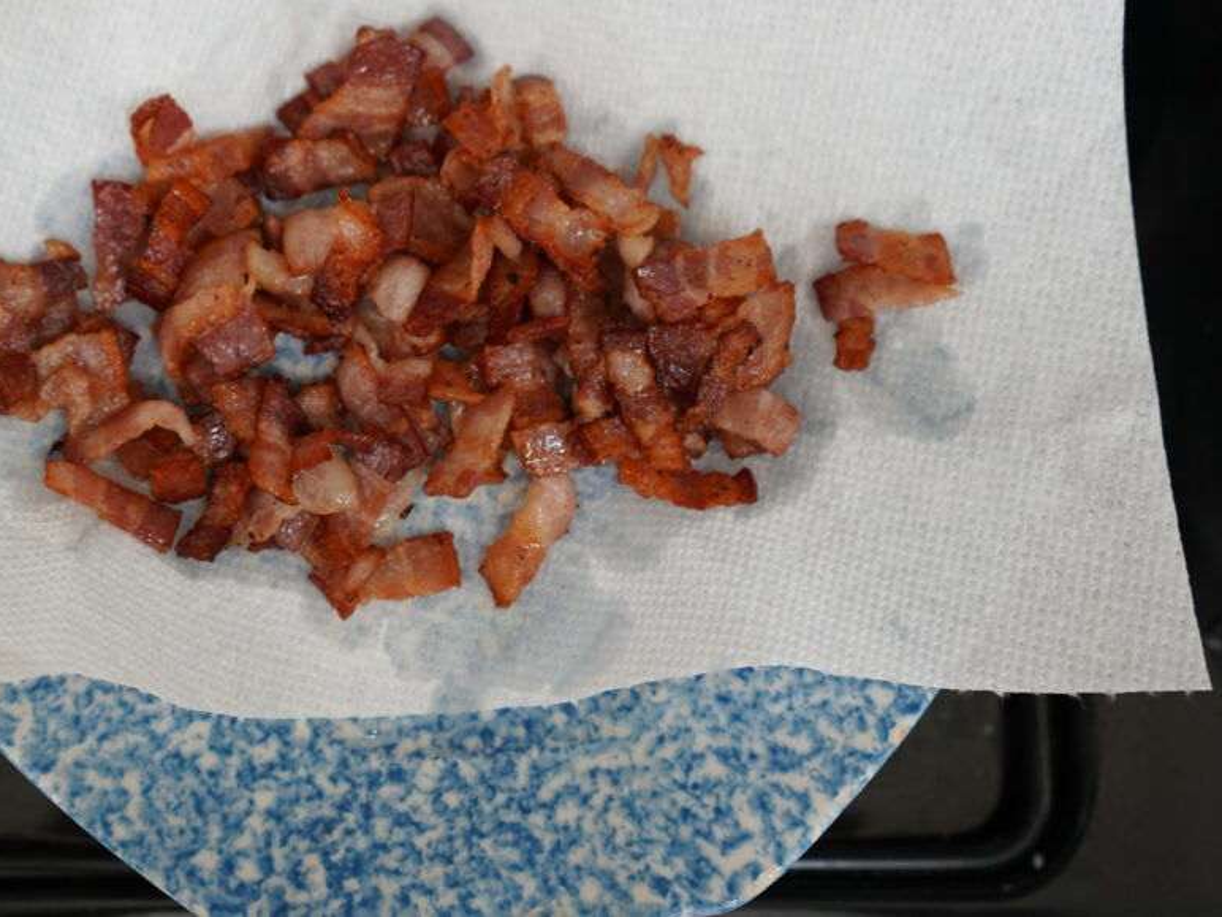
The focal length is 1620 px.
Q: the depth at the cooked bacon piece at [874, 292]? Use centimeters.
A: About 28.8 centimeters.
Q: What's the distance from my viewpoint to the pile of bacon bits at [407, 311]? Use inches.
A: About 11.6 inches.
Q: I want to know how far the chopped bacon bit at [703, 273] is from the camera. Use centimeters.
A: About 29.0 centimeters.
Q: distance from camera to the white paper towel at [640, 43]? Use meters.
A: About 0.305 meters.
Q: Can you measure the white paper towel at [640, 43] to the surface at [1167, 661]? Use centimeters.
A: About 14.3 centimeters.
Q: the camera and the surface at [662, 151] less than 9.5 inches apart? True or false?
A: False.
